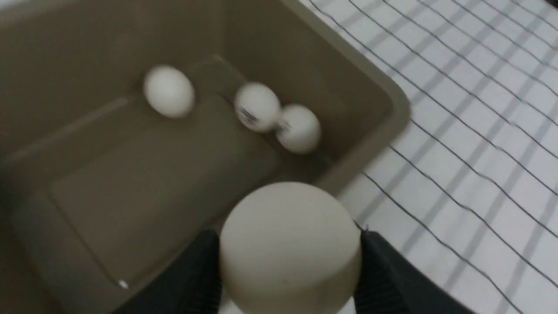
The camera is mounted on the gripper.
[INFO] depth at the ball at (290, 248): 99 mm
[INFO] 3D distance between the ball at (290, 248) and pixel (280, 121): 260 mm
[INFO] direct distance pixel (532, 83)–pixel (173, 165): 450 mm
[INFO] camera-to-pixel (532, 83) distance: 498 mm
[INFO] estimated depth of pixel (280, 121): 353 mm
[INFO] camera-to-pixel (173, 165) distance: 340 mm
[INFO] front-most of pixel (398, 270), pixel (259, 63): pixel (398, 270)
